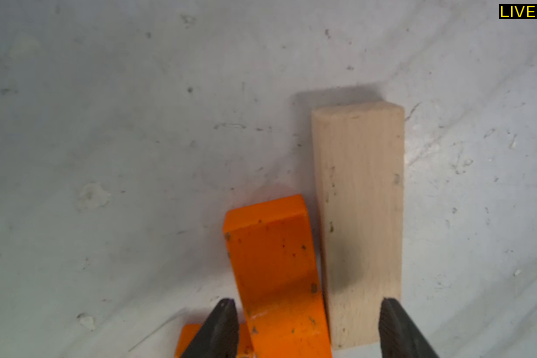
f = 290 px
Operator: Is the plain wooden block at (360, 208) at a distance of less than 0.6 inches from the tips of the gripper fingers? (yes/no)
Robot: No.
